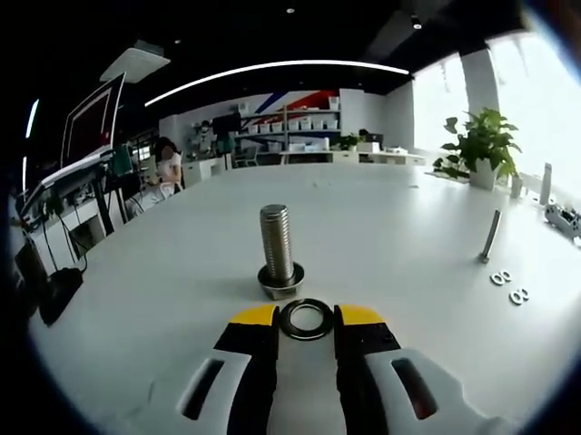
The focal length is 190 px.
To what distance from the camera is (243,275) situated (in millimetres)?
164

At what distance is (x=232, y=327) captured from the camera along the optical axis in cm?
8.0

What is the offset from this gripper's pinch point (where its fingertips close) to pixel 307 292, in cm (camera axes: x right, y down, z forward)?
(0.7, 0.5, 1.8)

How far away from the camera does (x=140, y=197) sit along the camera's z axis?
60.69 inches

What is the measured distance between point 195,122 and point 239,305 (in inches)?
265.69

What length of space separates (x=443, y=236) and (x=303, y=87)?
636.6 cm

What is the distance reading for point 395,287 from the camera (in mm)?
137

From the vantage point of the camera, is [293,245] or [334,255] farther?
[293,245]

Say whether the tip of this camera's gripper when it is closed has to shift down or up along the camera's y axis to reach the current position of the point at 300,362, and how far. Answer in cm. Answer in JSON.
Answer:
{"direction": "down", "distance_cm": 2.8}

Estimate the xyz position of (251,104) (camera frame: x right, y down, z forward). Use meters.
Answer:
(-1.618, -3.709, 5.128)

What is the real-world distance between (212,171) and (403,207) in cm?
427.3

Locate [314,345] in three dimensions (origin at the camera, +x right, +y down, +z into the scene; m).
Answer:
(0.007, 0.074, 0.096)

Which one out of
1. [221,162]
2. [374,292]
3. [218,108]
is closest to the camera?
[374,292]

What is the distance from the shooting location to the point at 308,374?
0.255 ft

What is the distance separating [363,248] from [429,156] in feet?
13.747

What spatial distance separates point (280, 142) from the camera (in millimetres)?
5605

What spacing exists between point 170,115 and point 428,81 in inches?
287.25

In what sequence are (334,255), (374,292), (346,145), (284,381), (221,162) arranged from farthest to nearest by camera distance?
1. (221,162)
2. (346,145)
3. (334,255)
4. (374,292)
5. (284,381)

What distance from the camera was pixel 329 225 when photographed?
262 mm

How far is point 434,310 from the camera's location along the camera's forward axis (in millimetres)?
106

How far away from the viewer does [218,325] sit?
4.27 inches

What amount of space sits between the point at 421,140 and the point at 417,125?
45.5 centimetres

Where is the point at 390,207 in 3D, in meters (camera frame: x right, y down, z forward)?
(0.160, -0.024, 0.319)

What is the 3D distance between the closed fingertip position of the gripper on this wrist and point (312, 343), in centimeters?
3.6

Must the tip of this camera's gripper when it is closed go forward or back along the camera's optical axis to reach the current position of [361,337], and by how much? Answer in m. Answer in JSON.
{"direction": "back", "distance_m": 0.052}

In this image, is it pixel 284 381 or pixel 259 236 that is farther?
pixel 259 236

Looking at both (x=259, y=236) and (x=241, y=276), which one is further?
(x=259, y=236)
